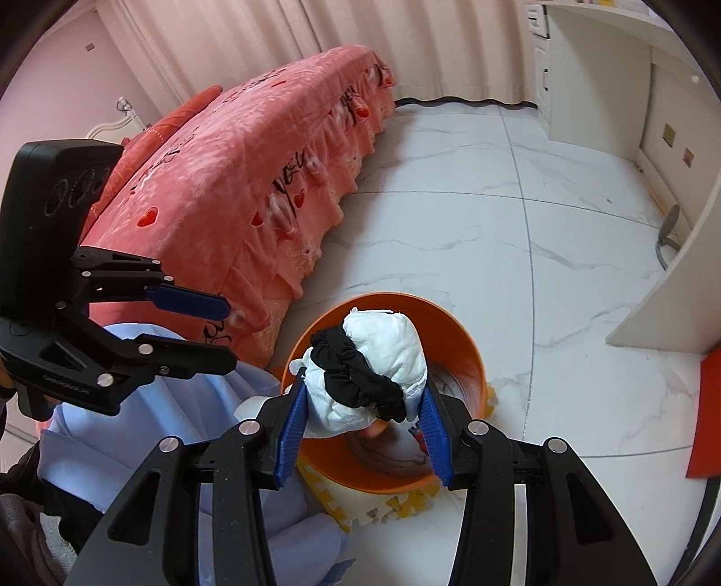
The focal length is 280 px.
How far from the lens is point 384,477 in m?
0.41

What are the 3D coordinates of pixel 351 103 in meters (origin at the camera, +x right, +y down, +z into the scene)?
(-0.028, -0.700, 0.777)

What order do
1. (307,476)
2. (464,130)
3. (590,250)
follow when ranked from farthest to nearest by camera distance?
(464,130) → (590,250) → (307,476)

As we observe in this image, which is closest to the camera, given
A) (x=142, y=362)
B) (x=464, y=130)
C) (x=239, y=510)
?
(x=239, y=510)

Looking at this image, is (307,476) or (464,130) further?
(464,130)

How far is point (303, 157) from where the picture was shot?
0.64 m

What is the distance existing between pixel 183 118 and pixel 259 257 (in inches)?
51.79

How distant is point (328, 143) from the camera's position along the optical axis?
724mm

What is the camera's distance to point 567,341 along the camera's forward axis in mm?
537

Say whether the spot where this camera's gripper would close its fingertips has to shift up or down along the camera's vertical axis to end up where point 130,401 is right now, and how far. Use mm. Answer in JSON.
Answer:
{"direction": "down", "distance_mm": 66}

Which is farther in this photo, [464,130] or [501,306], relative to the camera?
[464,130]

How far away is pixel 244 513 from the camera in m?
0.04

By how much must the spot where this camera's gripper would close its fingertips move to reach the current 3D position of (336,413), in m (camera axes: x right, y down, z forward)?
(-0.010, 0.005, -0.027)

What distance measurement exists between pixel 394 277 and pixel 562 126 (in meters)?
1.15

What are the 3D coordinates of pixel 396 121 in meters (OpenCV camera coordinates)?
(0.205, -1.022, 1.295)

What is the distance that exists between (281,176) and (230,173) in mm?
160

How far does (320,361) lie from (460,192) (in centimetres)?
95.3

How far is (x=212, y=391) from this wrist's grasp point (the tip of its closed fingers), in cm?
30.9

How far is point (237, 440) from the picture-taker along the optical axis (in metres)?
0.07

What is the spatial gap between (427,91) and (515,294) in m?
1.41

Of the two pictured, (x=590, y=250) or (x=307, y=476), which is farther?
(x=590, y=250)

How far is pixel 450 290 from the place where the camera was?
2.303 ft

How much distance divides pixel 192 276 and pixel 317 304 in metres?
0.42

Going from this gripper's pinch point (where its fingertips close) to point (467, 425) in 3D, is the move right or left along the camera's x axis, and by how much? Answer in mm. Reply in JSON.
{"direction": "right", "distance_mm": 32}

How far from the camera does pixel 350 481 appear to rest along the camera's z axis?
260mm

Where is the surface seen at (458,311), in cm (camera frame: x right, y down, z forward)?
(24.9, 1.5, 66.7)

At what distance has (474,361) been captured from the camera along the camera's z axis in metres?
0.27
